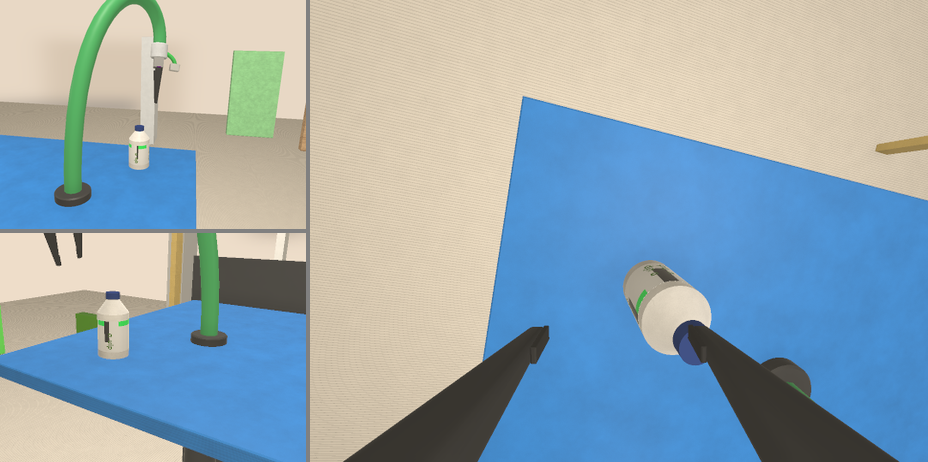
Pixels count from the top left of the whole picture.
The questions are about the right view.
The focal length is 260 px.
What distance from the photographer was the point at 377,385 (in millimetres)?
1055

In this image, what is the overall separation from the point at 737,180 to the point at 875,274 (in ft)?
0.872

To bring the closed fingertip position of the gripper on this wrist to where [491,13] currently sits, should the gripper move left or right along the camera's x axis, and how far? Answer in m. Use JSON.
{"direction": "left", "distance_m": 0.467}

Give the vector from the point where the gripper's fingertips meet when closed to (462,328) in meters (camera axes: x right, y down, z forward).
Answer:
(-0.656, 0.363, 0.966)

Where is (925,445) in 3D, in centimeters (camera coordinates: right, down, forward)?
(53.1, 37.2, 44.6)

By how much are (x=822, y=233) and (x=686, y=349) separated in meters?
0.296

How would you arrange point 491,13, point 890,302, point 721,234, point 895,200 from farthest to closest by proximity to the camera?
point 491,13 → point 890,302 → point 895,200 → point 721,234

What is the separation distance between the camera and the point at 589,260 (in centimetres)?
30.8

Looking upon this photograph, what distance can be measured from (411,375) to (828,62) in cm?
228.6

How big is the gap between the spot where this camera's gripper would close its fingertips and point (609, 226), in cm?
20.0

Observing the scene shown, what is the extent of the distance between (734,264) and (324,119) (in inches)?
54.71

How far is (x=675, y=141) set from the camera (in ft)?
1.002

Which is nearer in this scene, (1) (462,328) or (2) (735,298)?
(2) (735,298)

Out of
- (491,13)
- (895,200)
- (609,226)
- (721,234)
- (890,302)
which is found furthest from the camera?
(491,13)

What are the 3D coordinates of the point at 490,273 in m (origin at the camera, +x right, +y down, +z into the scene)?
(-0.535, 0.176, 1.067)

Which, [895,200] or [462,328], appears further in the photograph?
[462,328]

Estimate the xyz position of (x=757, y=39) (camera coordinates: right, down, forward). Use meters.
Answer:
(0.600, -0.833, 1.115)

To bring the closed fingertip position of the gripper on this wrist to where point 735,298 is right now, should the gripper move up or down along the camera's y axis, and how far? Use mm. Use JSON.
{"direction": "down", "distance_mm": 46}

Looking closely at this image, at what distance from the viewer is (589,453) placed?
0.343 m

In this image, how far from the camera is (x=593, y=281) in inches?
12.29

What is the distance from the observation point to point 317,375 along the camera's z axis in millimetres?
1015

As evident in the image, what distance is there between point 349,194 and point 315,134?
0.223m

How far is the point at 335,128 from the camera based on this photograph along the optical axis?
0.916 meters

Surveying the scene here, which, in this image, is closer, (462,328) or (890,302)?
(890,302)

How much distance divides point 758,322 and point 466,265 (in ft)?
3.502

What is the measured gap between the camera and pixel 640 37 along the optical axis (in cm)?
103.8

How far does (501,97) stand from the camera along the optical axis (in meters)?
0.988
